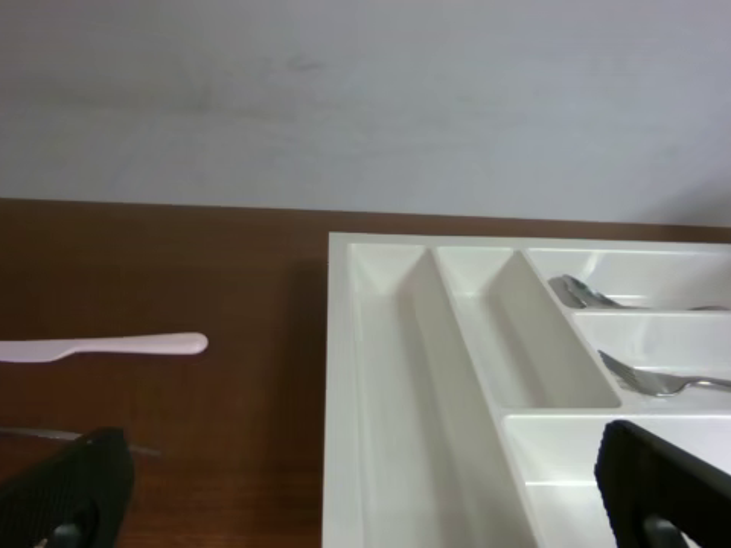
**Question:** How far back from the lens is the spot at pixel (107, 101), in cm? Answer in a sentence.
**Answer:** Along the camera's viewing axis, the spot at pixel (107, 101) is 54.4 cm out.

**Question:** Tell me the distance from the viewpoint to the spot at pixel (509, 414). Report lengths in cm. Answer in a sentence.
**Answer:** The z-distance from the camera to the spot at pixel (509, 414) is 27.1 cm.

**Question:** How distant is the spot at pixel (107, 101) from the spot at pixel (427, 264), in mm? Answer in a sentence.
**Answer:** In the real scene, the spot at pixel (427, 264) and the spot at pixel (107, 101) are separated by 399 mm, point to point.

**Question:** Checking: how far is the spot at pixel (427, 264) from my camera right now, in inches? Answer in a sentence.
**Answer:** Seen from the camera, the spot at pixel (427, 264) lies at a depth of 17.3 in.

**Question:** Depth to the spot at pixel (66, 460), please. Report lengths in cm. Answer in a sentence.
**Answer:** From where the picture was taken, the spot at pixel (66, 460) is about 7.6 cm away.

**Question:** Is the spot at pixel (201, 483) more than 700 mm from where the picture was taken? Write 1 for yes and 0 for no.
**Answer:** 0

